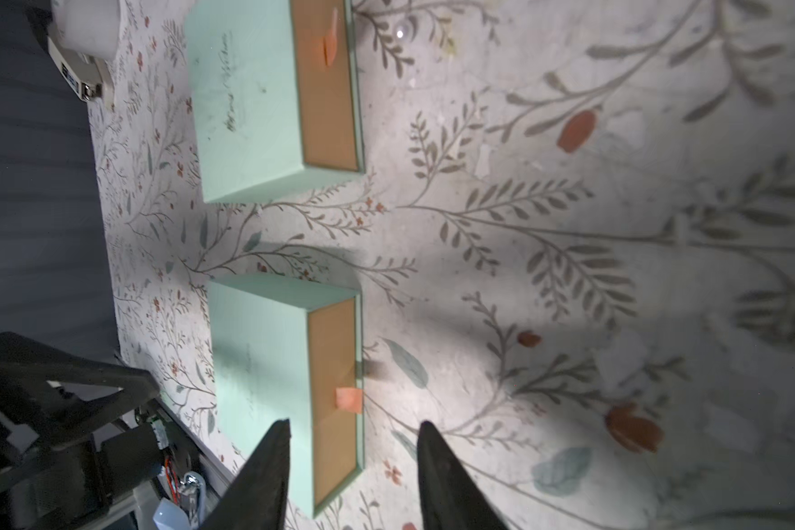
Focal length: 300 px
> how much do we shift the wrist sideways to center the fingers on the box at <273, 76>
Options: left by 3.3 centimeters | right by 3.3 centimeters
left by 3.3 centimeters
> From the camera, how far is the box at <273, 76>?
Options: 11.7 centimeters | 18.7 centimeters
11.7 centimeters
> wrist camera vertical offset from the gripper's centerline to the box at <273, 76>
Options: up by 9.7 centimeters | down by 9.7 centimeters
up by 9.7 centimeters
